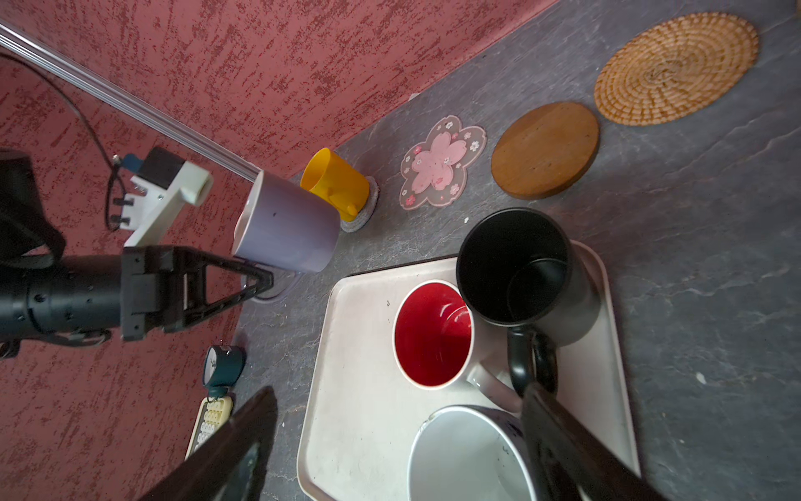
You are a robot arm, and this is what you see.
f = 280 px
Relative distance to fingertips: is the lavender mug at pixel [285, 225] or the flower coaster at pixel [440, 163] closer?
The lavender mug
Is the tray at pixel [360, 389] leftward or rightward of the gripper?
Left
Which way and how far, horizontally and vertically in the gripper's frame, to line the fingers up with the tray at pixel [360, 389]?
Left 1.9 inches; down 9.5 inches
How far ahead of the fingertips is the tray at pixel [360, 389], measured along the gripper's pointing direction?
7.6 inches
